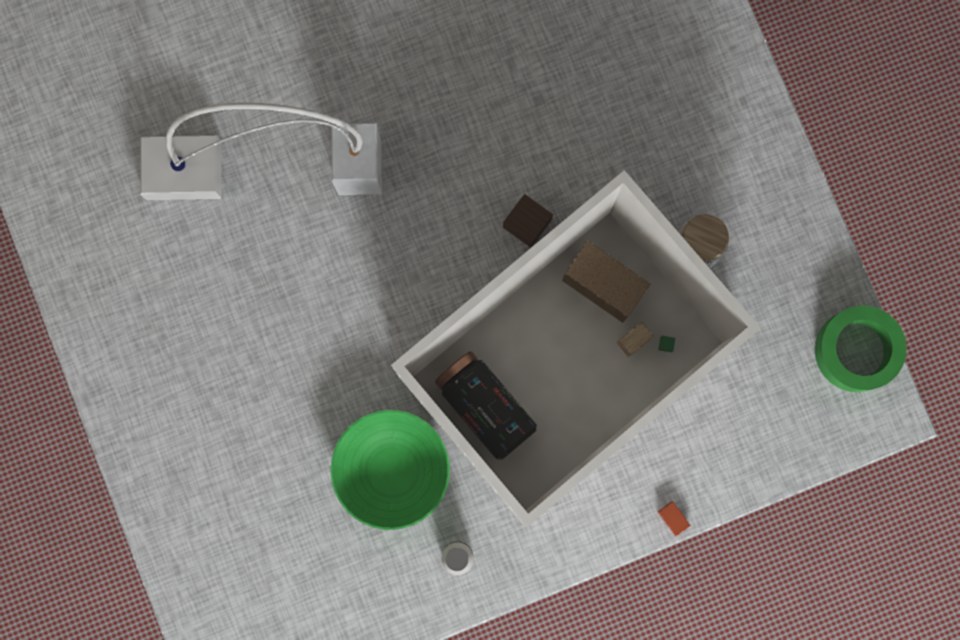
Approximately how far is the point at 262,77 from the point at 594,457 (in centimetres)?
72.7

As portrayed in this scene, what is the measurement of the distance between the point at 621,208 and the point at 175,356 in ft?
2.11

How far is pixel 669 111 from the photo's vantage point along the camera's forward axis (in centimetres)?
225.6

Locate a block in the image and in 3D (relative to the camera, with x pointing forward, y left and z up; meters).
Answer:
(527, 220), at (2.190, -0.064, 0.135)

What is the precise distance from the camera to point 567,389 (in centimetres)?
221.1

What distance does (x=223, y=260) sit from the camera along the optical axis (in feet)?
7.33

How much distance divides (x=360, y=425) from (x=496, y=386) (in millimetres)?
190

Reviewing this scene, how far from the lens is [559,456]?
2.20 m

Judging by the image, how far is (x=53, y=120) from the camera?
7.396ft

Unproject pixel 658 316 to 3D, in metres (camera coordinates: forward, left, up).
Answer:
(2.222, -0.245, 0.005)

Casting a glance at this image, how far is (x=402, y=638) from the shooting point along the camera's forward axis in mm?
2178

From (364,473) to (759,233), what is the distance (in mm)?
637

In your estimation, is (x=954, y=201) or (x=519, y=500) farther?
(x=954, y=201)

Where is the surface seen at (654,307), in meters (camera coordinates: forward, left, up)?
(2.223, -0.240, 0.017)

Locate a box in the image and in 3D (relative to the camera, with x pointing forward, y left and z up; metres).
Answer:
(605, 281), at (2.151, -0.167, 0.051)

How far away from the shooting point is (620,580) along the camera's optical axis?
2.82m

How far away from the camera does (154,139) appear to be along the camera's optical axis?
86.77 inches
